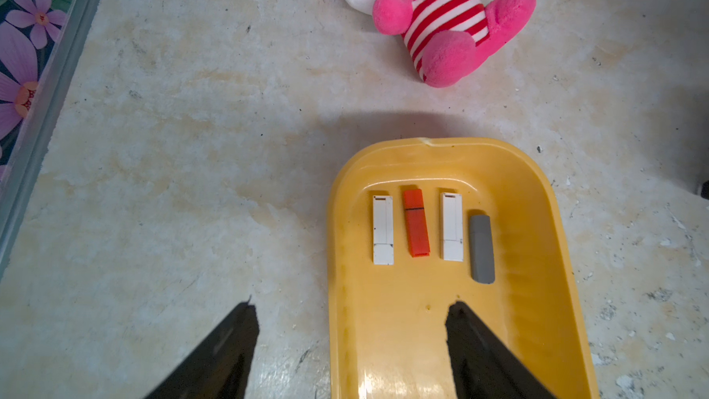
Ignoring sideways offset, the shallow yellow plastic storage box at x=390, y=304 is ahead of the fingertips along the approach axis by nine centimetres.
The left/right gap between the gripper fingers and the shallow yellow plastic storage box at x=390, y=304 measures three centimetres right.
